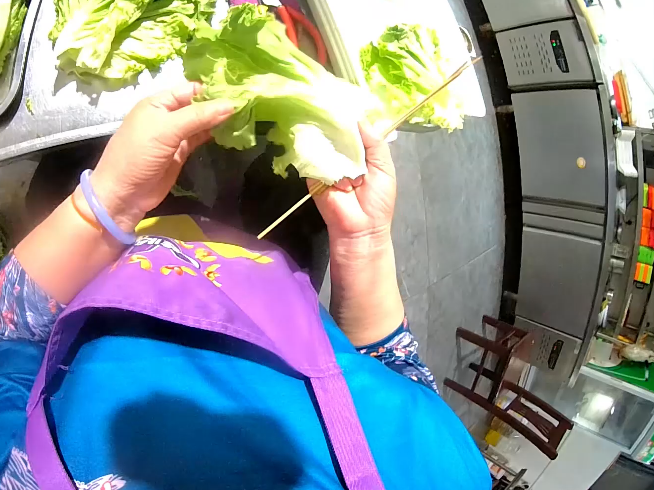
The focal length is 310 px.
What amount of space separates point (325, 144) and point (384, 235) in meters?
0.10

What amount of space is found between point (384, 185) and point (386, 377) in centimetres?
16.2

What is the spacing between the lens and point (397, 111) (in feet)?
1.05

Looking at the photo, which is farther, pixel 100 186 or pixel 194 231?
pixel 194 231

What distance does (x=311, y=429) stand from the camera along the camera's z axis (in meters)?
0.17

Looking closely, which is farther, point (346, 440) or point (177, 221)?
point (177, 221)

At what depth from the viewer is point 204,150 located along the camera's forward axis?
81.9 cm

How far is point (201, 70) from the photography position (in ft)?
0.64

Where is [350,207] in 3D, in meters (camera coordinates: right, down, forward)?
(0.021, -0.033, 0.268)

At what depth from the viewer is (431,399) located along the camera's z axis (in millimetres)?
218

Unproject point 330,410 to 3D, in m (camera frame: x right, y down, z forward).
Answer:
(0.005, 0.104, 0.172)

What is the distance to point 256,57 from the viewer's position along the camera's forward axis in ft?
0.67

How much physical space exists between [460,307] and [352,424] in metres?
1.76

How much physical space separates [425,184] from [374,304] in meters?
1.14

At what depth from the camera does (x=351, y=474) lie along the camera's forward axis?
141 millimetres

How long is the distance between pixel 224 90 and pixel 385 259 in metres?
0.21

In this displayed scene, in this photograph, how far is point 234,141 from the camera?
23.0 cm

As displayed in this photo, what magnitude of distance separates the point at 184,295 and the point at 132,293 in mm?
32

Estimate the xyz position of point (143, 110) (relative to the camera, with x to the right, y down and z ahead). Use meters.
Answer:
(-0.131, -0.100, 0.176)

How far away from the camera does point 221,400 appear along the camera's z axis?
151mm
